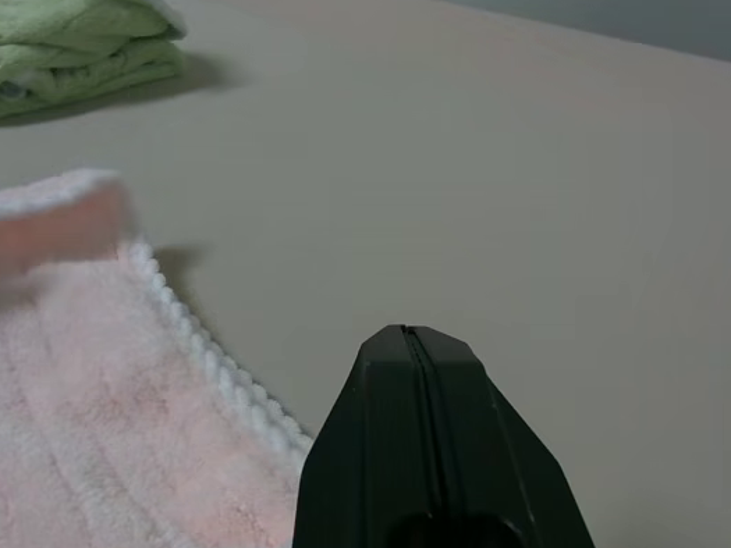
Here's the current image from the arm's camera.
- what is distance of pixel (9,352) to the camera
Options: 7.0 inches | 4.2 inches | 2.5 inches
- 7.0 inches
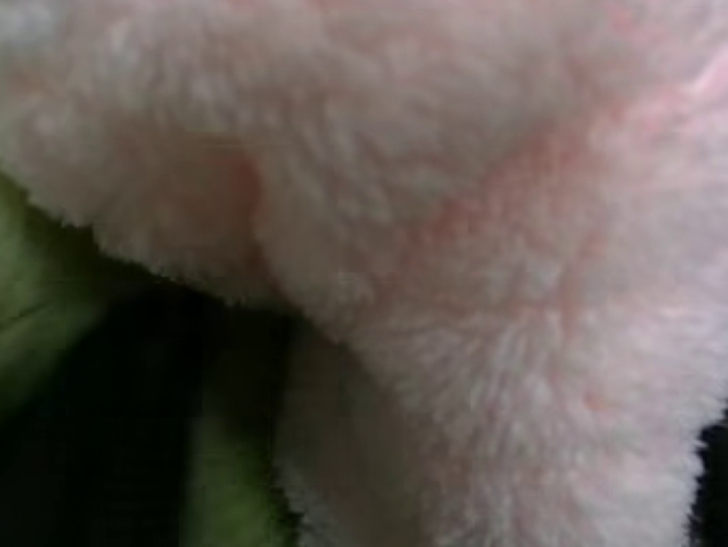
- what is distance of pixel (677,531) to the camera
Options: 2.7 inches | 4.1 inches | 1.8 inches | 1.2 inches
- 2.7 inches
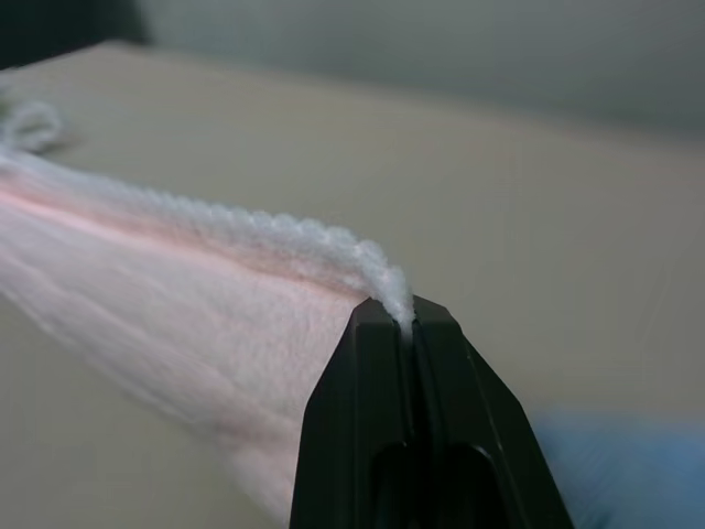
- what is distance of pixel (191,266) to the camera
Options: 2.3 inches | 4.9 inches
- 4.9 inches
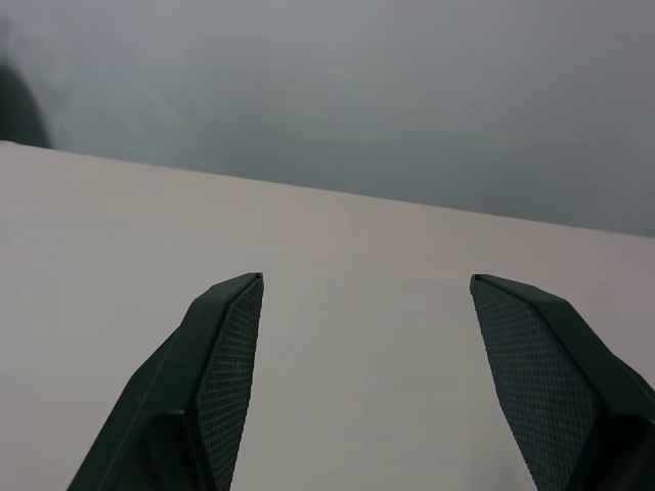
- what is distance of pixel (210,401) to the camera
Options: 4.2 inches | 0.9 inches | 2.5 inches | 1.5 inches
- 2.5 inches
